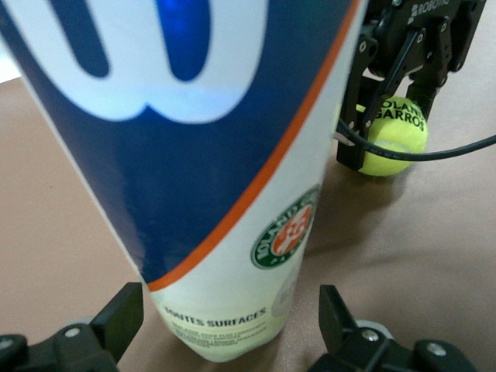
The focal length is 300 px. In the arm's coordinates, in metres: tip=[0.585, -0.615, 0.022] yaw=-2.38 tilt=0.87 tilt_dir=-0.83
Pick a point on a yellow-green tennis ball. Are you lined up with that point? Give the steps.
Yellow-green tennis ball: pixel (398, 129)
Going straight down, the gripper lands at: (233, 319)
Offset right in the picture ≈ 0.120 m
Offset up in the picture ≈ 0.111 m
Picture right, in the arm's axes = (cos(yaw), sin(yaw)) = (cos(-2.38), sin(-2.38)) = (-0.724, -0.690)
Picture up, in the arm's axes = (-sin(yaw), cos(yaw)) = (0.690, -0.724)
Move = offset right × picture right + offset up × picture up = 0.120 × (-0.724, -0.690) + 0.111 × (0.690, -0.724) = (-0.010, -0.163) m
Target = tip + move = (0.585, -0.615) + (-0.010, -0.163) = (0.575, -0.778) m
Length of the move = √((-0.010)² + (-0.163)²) = 0.163 m
Lined up (within 0.02 m)? 0.163 ≥ 0.02, so no
